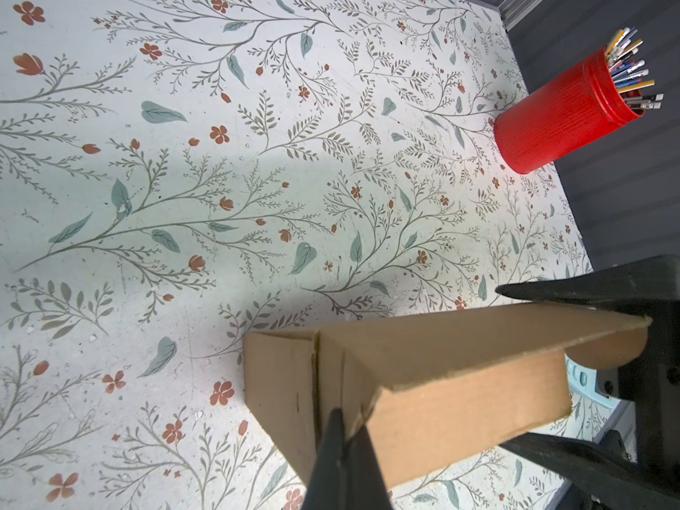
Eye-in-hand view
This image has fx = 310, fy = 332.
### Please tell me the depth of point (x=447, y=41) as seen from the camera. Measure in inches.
Approx. 19.3 inches.

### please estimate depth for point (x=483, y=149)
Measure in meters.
Approx. 0.475 meters.

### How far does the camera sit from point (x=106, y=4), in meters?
Approx. 0.250 meters.

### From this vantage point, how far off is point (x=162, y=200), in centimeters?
Approx. 24.0 centimeters.

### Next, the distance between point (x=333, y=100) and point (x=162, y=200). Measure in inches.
Approx. 8.2 inches.

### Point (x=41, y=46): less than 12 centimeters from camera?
No.

